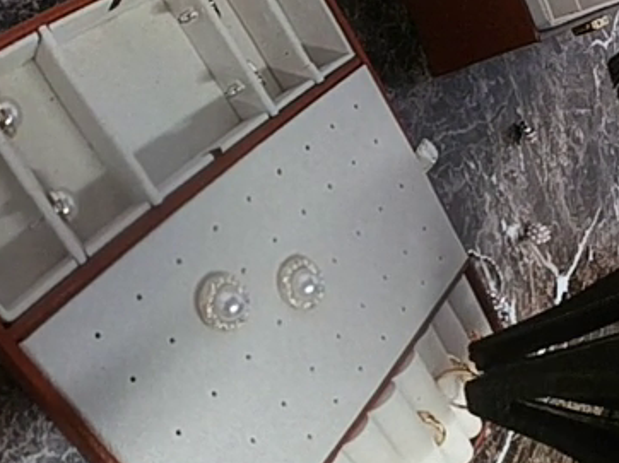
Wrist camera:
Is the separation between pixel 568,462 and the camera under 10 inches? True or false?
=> False
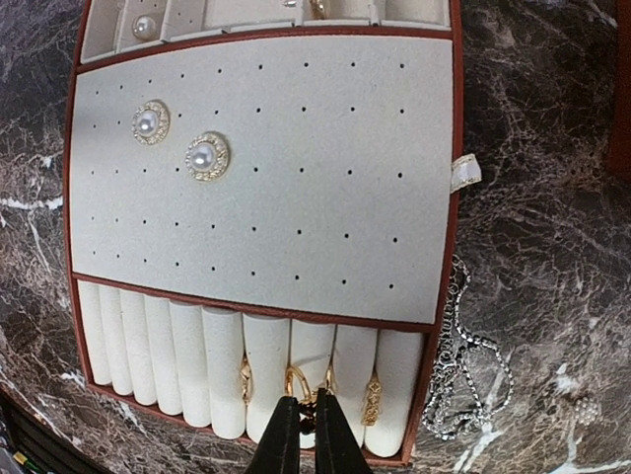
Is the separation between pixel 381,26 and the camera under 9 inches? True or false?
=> True
